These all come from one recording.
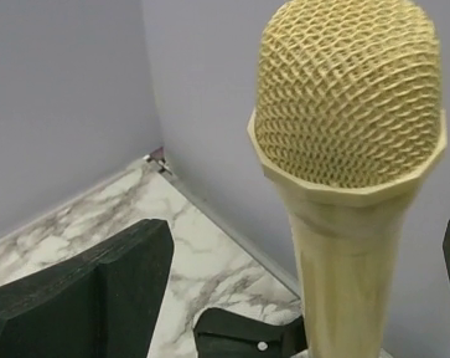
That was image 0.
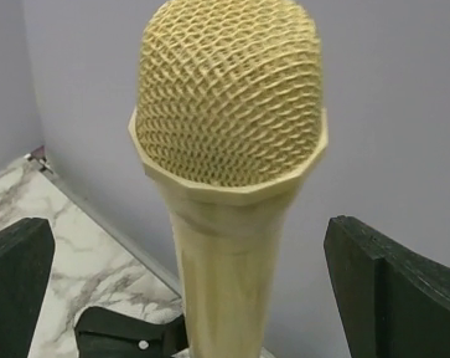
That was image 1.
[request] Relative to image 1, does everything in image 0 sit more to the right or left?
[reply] right
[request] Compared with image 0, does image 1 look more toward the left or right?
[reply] right
